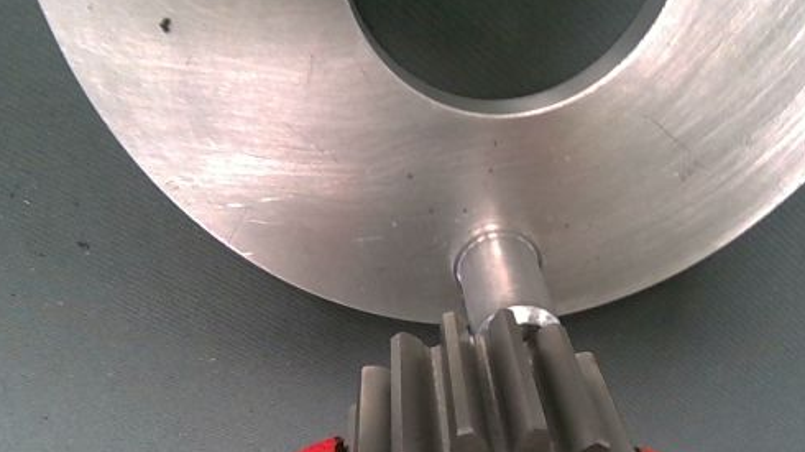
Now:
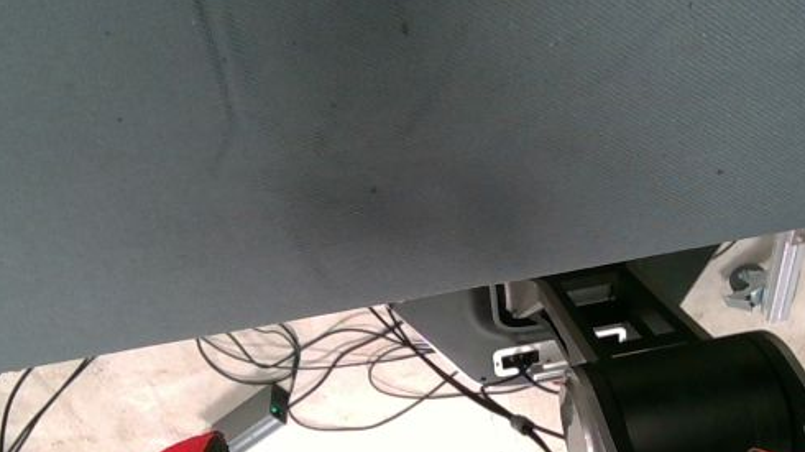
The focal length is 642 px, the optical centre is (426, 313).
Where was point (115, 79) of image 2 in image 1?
out of view
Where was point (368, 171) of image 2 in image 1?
out of view
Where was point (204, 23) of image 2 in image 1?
out of view
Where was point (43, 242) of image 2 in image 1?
out of view
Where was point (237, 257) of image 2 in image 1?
out of view
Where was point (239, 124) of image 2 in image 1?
out of view
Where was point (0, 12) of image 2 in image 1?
out of view
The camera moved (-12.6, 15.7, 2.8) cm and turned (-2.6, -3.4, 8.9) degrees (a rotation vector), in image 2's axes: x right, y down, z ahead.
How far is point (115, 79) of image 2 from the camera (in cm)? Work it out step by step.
Same point in image 1: out of view, so can't triangulate
Depth ≈ 15.9 cm
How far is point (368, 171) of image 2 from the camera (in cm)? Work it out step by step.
Same point in image 1: out of view, so can't triangulate
Depth ≈ 18.2 cm
